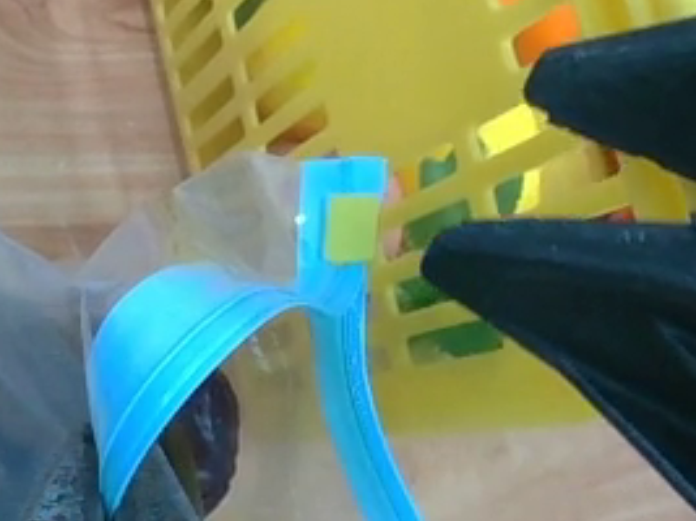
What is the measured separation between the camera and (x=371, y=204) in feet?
0.715

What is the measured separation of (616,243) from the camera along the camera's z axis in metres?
0.161

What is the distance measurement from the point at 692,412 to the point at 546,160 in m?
0.085

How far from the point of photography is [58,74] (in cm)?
41.7

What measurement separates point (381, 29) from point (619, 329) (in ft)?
0.491

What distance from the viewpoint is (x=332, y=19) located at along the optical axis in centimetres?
32.3

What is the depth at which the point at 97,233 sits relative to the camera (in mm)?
406

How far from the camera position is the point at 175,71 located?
416 millimetres

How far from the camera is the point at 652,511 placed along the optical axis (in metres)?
0.526

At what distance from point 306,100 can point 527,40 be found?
3.65 inches

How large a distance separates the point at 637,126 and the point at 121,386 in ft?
0.378

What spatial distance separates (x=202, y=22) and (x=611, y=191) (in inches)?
8.01

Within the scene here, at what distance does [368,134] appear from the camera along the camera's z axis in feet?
1.004

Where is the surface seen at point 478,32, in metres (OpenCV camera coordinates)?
(0.028, -0.051, 0.268)

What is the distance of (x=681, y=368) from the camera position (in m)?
0.170

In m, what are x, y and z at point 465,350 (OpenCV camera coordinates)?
(0.026, 0.021, 0.270)

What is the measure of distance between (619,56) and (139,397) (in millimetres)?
110

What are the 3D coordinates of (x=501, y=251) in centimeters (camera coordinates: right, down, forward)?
(2.1, -0.1, 17.1)
